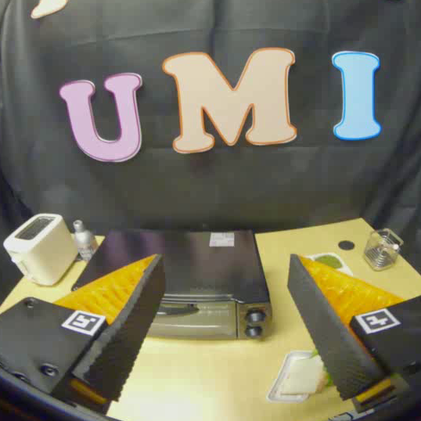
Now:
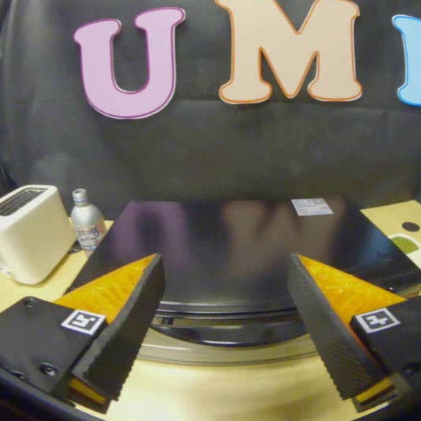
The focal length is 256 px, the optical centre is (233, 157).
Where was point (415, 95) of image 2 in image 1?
[351, 130]
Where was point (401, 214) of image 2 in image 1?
[343, 232]
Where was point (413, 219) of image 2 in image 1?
[352, 238]
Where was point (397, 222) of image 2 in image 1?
[335, 240]
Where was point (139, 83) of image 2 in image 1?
[115, 134]
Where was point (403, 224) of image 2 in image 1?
[340, 242]
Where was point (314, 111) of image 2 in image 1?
[256, 151]
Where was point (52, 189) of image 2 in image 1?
[59, 218]
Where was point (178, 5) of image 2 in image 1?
[135, 70]
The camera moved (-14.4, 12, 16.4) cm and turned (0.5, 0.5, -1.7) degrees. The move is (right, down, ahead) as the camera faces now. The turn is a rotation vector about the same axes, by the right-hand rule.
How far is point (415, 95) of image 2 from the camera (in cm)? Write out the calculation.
Match in image 1: (351, 130)
Lens distortion: too large to triangulate
Depth by eye ≈ 57.9 cm
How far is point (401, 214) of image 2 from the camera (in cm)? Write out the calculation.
Match in image 1: (343, 232)
Lens distortion: too large to triangulate
Depth by eye ≈ 61.9 cm
